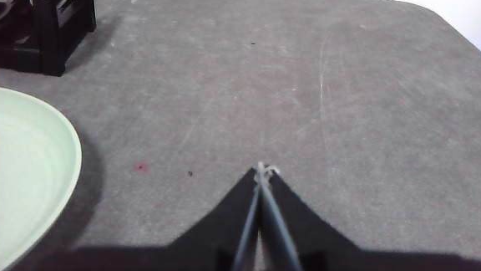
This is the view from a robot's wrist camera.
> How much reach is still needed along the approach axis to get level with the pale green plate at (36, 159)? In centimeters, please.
12.3 cm.
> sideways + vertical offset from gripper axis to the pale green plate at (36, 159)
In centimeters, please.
16.3 cm to the left and 6.3 cm down.
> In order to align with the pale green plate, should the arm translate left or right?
Left.
